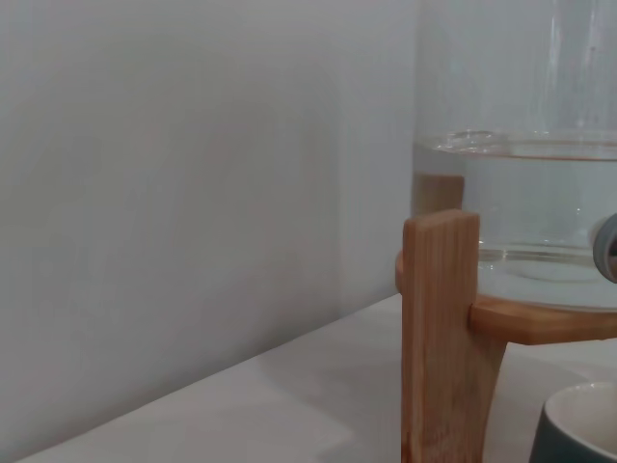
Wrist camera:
What is the direct line distance between pixel (97, 232) and pixel (365, 338)? [cm] Answer in a sentence.
As the crow flies, pixel (97, 232) to pixel (365, 338) is 22.0 centimetres.
Find the distance between pixel (465, 47) and the camera. [cm] Answer in a sentence.
Pixel (465, 47) has a depth from the camera of 28.3 centimetres.
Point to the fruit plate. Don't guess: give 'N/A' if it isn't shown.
N/A
Where in the image do you see the stand, and how far from the camera (in cm)? Don't guess: give 'N/A' if it isn't shown.
(439, 338), 24.6 centimetres
